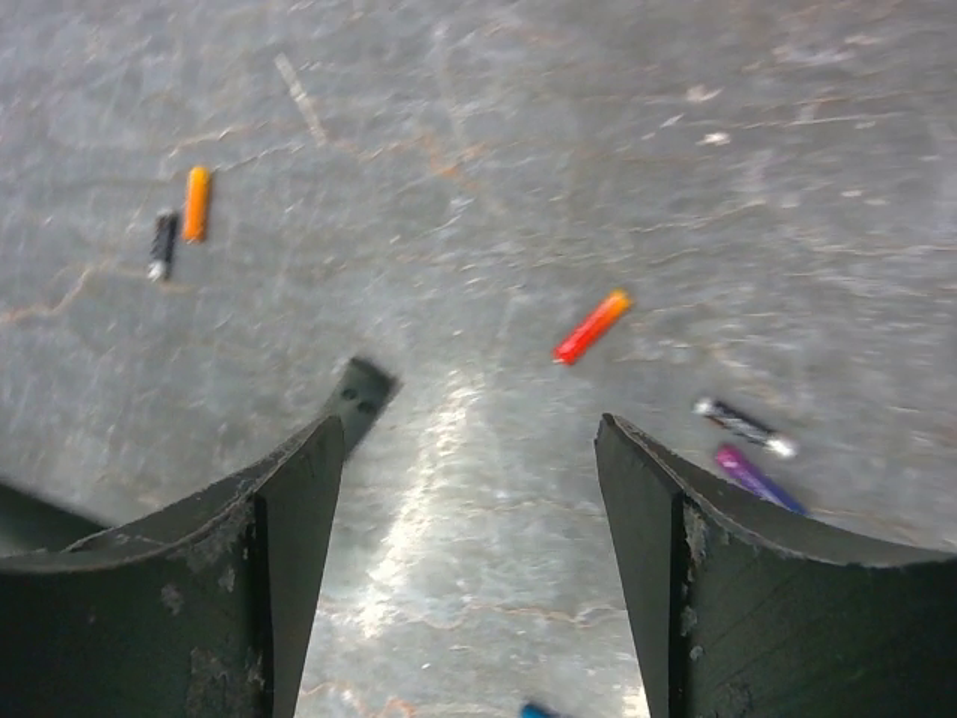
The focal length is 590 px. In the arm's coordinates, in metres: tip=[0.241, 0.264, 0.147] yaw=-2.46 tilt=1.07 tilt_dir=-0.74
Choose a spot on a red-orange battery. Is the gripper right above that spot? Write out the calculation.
Red-orange battery: at (594, 326)
Where the gripper would land: (542, 444)
Error right in the image: about 0.026 m
Error up in the image: about 0.053 m
Image right, in the arm's axes = (cos(yaw), sin(yaw)) = (cos(-2.46), sin(-2.46)) = (-0.777, -0.630)
Image up, in the arm's axes = (-sin(yaw), cos(yaw)) = (0.630, -0.777)
Move = error right * image right + error up * image up = 0.026 * (-0.777, -0.630) + 0.053 * (0.630, -0.777) = (0.013, -0.058) m
New position = tip + move = (0.241, 0.264) + (0.013, -0.058) = (0.254, 0.206) m
Length of the move = sqrt(0.013^2 + (-0.058)^2) = 0.059 m
Lined up (within 0.02 m)? 0.059 >= 0.02, so no
